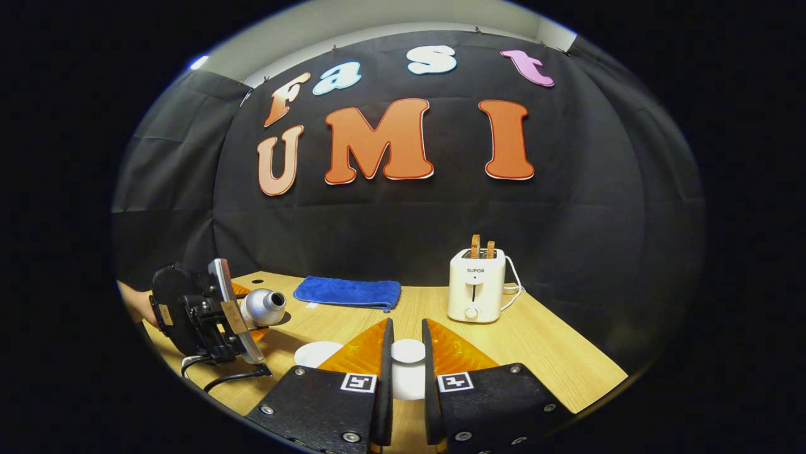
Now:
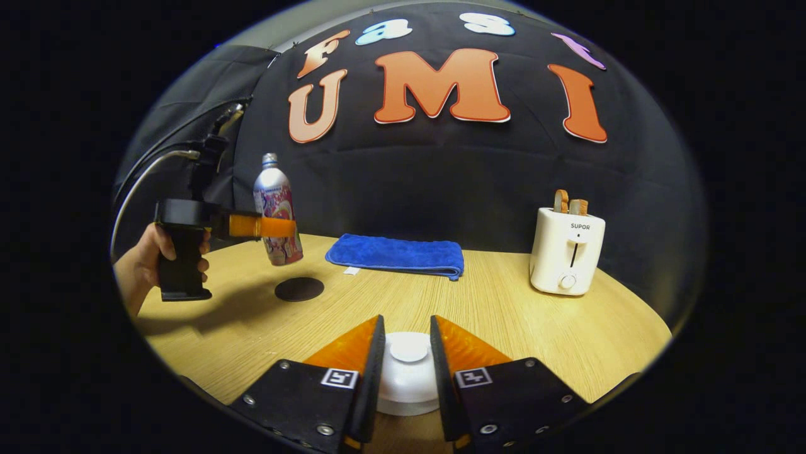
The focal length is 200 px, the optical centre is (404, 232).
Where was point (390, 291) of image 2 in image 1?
[337, 321]
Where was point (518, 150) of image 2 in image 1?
[441, 200]
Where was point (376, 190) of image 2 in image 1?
[329, 240]
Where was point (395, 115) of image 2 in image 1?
[340, 176]
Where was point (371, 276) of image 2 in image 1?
[325, 309]
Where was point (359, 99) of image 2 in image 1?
[313, 157]
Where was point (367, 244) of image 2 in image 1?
[325, 285]
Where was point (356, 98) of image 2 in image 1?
[311, 156]
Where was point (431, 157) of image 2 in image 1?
[369, 212]
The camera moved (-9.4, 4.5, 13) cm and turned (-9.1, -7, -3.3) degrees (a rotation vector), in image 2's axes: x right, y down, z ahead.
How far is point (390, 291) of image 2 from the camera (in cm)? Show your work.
Same point in image 1: (337, 321)
Lens distortion: too large to triangulate
Depth by eye ≈ 33.4 cm
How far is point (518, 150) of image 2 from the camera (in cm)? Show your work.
Same point in image 1: (441, 200)
Lens distortion: too large to triangulate
Depth by eye ≈ 38.9 cm
